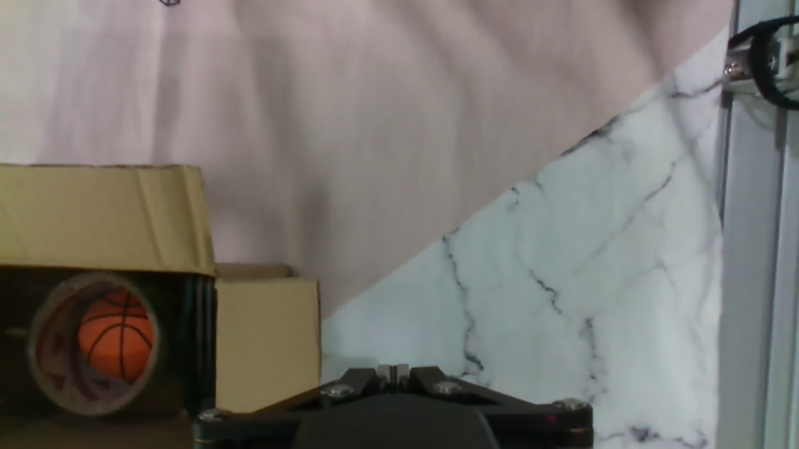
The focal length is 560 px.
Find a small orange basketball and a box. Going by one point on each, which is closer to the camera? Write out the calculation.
Small orange basketball: pixel (115, 332), depth ≈ 35.1 cm
Box: pixel (109, 222), depth ≈ 25.8 cm
Comparison: 25.8 < 35.1
Closer: box
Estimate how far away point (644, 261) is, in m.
0.403
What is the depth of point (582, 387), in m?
0.400
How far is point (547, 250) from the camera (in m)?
0.406
